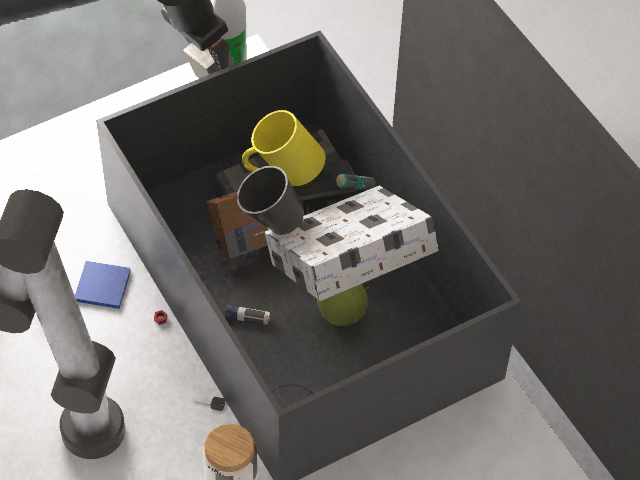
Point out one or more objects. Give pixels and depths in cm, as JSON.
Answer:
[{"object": "box", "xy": [353, 242], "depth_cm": 251.8}, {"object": "cup", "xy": [271, 200], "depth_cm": 261.0}]

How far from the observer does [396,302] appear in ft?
8.897

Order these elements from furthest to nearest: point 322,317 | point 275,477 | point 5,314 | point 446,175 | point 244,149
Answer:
point 446,175
point 244,149
point 322,317
point 275,477
point 5,314

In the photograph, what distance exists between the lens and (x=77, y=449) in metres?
2.519

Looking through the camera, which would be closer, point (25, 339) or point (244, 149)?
point (25, 339)

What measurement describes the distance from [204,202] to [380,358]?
41.5 cm

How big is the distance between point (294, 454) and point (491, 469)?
1.017ft

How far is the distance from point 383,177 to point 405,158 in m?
0.126

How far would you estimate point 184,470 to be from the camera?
2533 mm

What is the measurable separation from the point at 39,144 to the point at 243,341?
531 mm

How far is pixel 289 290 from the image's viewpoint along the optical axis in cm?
272.1

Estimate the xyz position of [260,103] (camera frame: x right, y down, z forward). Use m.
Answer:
(-0.099, -0.226, 2.809)

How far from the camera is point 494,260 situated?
3345mm

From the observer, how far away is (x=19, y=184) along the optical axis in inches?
111.68

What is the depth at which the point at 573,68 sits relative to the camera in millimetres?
3872

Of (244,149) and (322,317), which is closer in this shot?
(322,317)

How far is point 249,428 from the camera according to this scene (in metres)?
2.533

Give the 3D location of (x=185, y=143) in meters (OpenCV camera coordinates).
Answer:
(-0.221, -0.159, 2.786)
